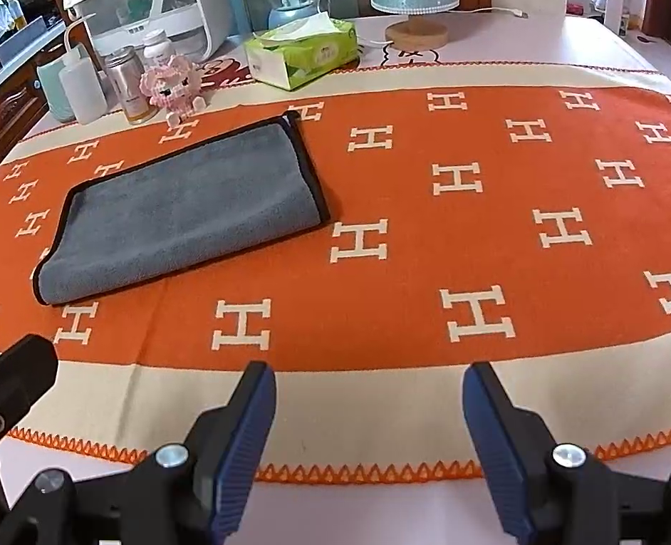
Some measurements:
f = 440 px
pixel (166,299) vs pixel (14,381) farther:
pixel (166,299)
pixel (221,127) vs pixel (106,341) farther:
pixel (221,127)
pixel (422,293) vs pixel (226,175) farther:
pixel (226,175)
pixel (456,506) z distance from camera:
0.221m
